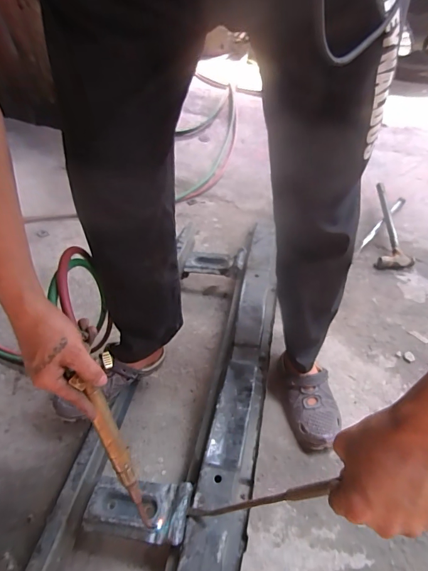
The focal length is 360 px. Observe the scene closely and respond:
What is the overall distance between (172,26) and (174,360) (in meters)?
0.69

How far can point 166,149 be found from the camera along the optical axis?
0.56 metres

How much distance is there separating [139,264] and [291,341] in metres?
0.37

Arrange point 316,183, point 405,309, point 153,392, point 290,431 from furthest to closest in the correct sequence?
point 405,309, point 153,392, point 290,431, point 316,183

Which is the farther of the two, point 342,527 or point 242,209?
point 242,209

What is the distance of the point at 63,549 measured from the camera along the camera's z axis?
0.59 meters

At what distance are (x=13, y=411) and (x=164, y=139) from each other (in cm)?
70.7

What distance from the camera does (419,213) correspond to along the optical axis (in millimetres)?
1290

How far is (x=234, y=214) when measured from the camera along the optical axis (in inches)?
55.60

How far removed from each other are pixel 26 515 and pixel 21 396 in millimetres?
281

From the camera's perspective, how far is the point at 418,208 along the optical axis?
130.5 centimetres

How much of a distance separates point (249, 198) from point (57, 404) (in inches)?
41.05

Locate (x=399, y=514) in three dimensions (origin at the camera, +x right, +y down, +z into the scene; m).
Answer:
(0.140, 0.172, 0.244)

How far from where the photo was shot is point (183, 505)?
57.4 cm

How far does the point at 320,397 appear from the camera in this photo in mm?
771

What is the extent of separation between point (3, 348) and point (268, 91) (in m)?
0.90

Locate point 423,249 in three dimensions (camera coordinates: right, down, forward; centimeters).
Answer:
(69.7, -11.4, 116.6)

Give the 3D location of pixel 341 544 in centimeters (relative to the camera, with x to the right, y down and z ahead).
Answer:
(23.6, 48.1, 60.2)

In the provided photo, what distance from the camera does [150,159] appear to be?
550 millimetres

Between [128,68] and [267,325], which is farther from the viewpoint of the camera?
[267,325]

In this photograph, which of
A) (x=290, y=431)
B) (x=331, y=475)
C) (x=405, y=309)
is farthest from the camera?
(x=405, y=309)

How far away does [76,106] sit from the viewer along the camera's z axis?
0.48m

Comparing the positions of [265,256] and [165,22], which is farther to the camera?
[265,256]
